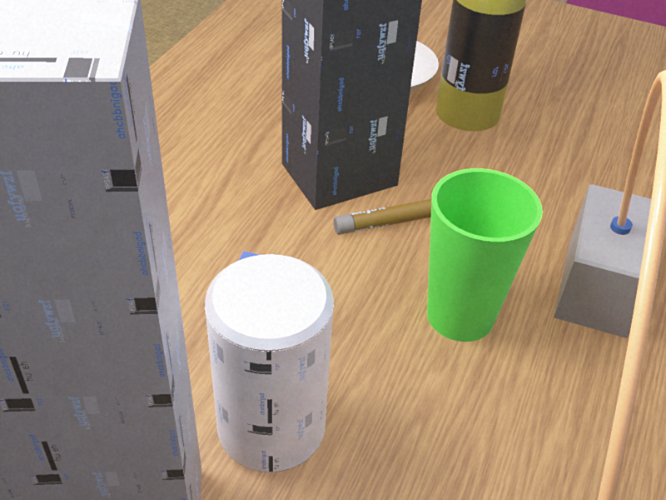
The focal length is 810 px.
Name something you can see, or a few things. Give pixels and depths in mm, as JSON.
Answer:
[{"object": "cup", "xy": [472, 260], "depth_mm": 492}, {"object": "can", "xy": [270, 359], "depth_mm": 400}, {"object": "marker", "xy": [382, 217], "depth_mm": 626}]

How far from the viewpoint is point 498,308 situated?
1.771 ft

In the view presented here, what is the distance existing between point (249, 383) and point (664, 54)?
2.103ft

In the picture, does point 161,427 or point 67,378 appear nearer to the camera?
point 67,378

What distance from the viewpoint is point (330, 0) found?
1.713 ft

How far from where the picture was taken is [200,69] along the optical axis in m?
0.786

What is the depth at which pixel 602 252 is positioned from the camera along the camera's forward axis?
0.538 m

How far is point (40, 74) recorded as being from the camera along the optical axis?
0.749 ft

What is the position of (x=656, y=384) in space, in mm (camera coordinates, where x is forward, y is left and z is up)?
(538, -215, -89)

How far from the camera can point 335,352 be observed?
54.5 cm

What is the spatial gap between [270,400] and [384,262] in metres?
0.210

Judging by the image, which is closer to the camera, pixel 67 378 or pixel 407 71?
pixel 67 378

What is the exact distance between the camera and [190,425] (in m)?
0.411

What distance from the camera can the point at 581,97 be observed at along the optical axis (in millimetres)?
781

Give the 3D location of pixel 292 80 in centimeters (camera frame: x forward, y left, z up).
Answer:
(60.8, 3.0, 12.7)

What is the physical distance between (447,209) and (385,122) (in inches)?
4.56

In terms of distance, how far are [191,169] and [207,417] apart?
0.809 feet

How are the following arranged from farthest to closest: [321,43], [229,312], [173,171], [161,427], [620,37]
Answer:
[620,37] → [173,171] → [321,43] → [229,312] → [161,427]
